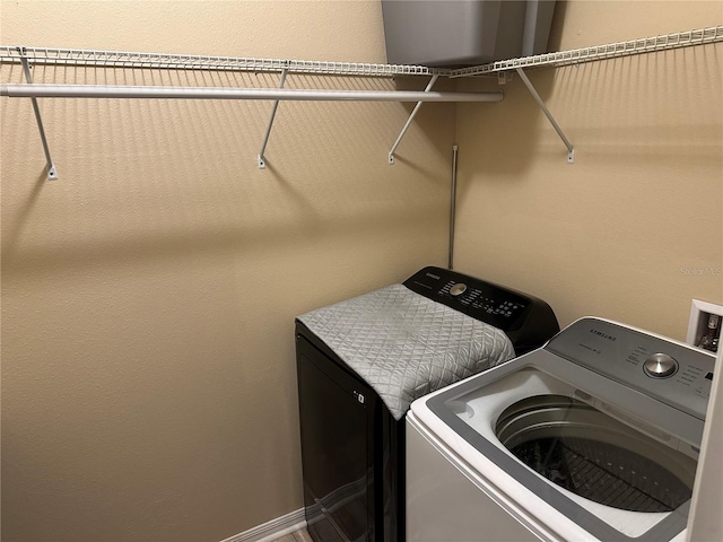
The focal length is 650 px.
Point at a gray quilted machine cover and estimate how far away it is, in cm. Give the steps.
Position in the image: (407, 343)
Endpoints: (298, 318), (508, 359)
Span in the image = sqrt((508 - 298)^2 + (359 - 318)^2) = 214 px
Actual span: about 59.6 cm
Distance from the camera = focal length * actual span / span in the image = 650 * 59.6 / 214 = 181.0 cm
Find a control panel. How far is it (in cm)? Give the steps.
Position in the image: (639, 363)
Endpoints: (560, 333), (710, 387)
Span in the image = sqrt((710 - 560)^2 + (387 - 333)^2) = 159 px
Actual span: about 38.8 cm
Distance from the camera = focal length * actual span / span in the image = 650 * 38.8 / 159 = 158.6 cm
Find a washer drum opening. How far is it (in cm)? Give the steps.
Position in the image: (597, 454)
Endpoints: (499, 416), (691, 492)
Span in the image = sqrt((691 - 499)^2 + (492 - 416)^2) = 206 px
Actual span: about 47.3 cm
Distance from the camera = focal length * actual span / span in the image = 650 * 47.3 / 206 = 149.2 cm
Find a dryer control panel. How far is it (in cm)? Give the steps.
Position in the image: (489, 305)
Endpoints: (414, 274), (556, 332)
Span in the image = sqrt((556 - 414)^2 + (332 - 274)^2) = 153 px
Actual span: about 45.7 cm
Distance from the camera = focal length * actual span / span in the image = 650 * 45.7 / 153 = 194.2 cm
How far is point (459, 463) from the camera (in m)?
1.388
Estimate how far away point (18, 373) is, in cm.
172.5
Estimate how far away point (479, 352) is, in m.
1.775
